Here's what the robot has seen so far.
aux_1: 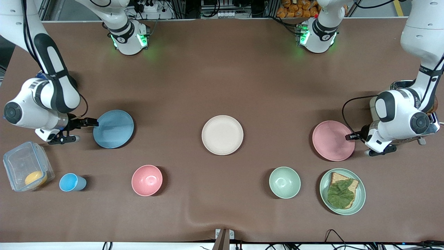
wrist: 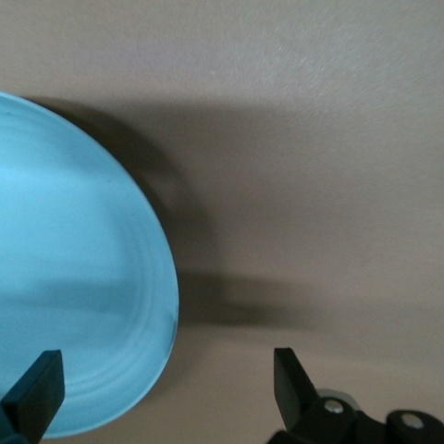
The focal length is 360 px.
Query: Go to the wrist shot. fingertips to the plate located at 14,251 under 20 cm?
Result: Yes
